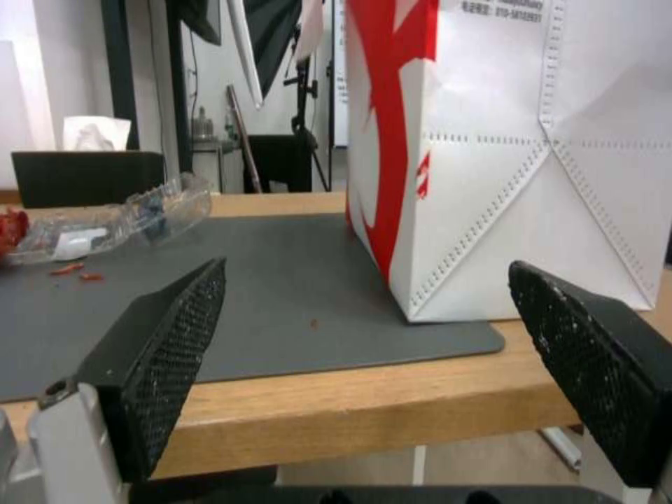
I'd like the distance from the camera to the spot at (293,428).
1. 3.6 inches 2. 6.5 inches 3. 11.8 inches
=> 2
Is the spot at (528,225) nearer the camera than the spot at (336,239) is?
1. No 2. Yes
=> 2
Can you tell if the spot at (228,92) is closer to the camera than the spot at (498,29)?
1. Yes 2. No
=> 2
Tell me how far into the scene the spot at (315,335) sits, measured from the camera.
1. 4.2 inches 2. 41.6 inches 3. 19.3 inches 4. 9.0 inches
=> 4
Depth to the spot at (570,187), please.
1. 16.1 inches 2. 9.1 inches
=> 2
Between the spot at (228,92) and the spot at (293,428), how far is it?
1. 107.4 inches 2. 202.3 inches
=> 1
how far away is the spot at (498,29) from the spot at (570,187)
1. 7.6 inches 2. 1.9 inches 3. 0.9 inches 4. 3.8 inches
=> 4
